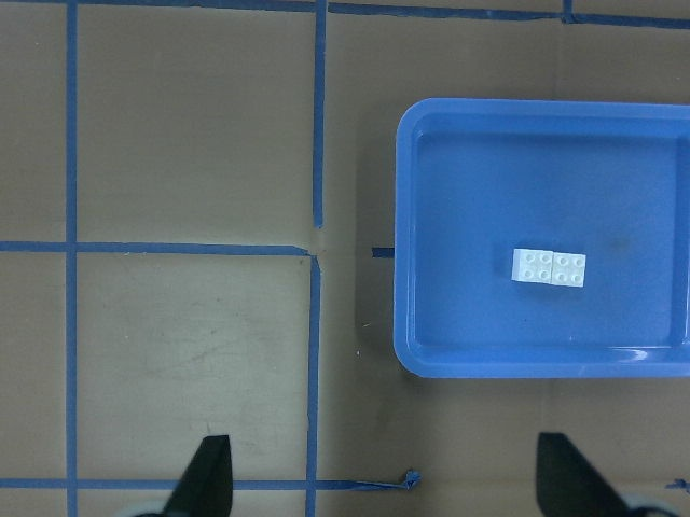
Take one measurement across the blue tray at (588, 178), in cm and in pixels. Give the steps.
Real span ≈ 25.7 cm
Edge pixels: (542, 101), (542, 376)
Span in the image = 376 - 101 = 275 px
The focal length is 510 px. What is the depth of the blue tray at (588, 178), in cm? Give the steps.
Distance from the camera = focal length × real span / span in the image = 510 × 25.7 / 275 = 47.7 cm
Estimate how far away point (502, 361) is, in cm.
47.7
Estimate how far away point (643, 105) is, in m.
0.469
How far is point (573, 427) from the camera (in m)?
0.520
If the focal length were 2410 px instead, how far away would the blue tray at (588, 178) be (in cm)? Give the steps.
Distance from the camera = focal length × real span / span in the image = 2410 × 25.7 / 275 = 225.2 cm
